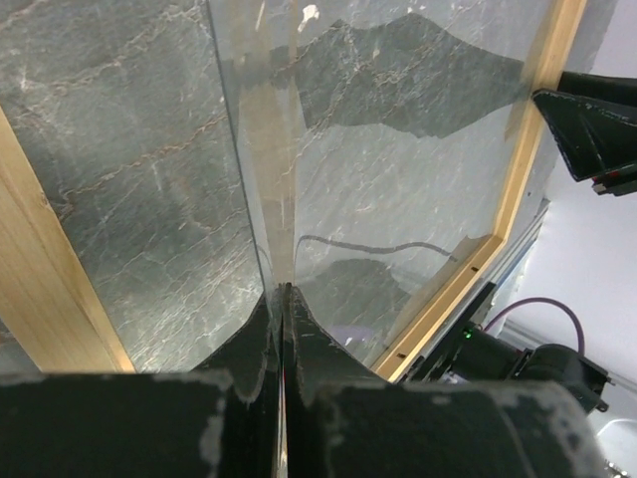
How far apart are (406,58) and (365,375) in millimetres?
164

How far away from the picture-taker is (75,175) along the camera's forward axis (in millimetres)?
101

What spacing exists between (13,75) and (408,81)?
16.8 centimetres

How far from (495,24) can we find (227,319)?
22.8 cm

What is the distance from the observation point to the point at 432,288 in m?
0.390

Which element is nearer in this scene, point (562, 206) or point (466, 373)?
point (466, 373)

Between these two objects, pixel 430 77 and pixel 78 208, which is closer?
pixel 78 208

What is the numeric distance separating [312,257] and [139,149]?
10.8cm

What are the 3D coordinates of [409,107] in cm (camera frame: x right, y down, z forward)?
(4.5, -6.6, 21.9)

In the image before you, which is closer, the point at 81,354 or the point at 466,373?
the point at 81,354

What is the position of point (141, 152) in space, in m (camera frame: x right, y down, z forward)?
(-0.048, -0.023, 0.113)

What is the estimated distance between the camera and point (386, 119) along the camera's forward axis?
207 mm

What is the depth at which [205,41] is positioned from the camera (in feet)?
0.376

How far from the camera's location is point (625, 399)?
463 millimetres

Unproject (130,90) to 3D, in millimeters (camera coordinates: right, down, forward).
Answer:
(-47, -37, 104)

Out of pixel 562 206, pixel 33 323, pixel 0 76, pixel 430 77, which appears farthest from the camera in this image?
pixel 562 206

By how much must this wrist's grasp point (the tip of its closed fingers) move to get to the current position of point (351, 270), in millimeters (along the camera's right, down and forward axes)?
(31, -1, 96)

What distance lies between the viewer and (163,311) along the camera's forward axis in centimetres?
14.4

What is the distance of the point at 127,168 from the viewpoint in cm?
11.2

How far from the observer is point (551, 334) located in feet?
2.601

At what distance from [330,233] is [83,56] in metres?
0.138

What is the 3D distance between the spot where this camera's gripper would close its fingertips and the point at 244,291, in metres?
0.032

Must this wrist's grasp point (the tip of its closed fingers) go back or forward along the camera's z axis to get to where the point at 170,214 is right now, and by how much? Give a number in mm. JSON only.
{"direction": "back", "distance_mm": 19}

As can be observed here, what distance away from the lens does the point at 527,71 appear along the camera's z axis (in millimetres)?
340

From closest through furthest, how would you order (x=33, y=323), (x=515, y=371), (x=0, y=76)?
(x=0, y=76)
(x=33, y=323)
(x=515, y=371)

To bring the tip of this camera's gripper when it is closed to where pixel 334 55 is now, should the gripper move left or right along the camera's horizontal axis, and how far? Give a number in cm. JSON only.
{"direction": "right", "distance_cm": 1.8}
